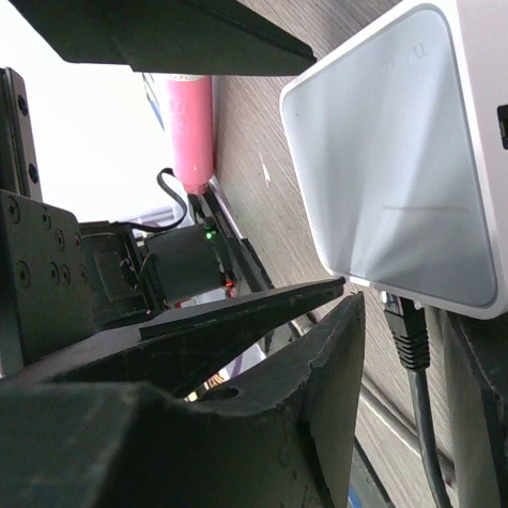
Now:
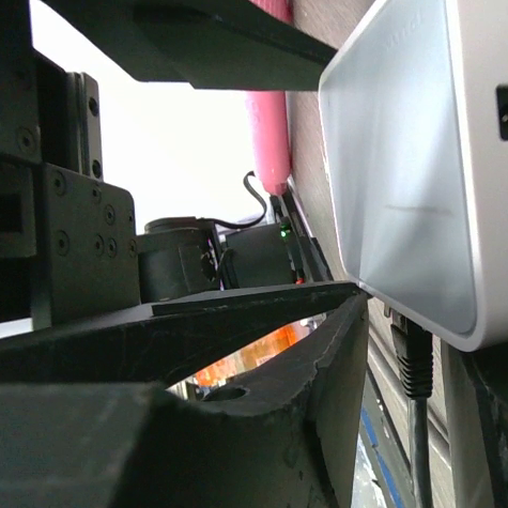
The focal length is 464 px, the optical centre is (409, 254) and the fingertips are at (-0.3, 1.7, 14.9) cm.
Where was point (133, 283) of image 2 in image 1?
[88, 311]
